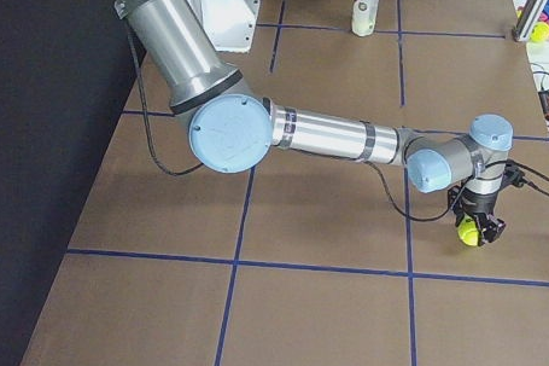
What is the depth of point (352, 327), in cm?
94.6
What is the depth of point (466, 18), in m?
1.51
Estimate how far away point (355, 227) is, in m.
1.07
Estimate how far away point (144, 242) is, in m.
1.05
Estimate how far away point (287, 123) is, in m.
0.81
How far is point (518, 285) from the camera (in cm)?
99.3
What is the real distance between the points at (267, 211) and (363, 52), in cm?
61.5
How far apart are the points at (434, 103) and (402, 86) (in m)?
0.11
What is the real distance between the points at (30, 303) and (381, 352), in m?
0.84
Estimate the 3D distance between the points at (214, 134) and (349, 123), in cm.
32.2
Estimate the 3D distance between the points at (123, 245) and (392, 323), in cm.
64.0
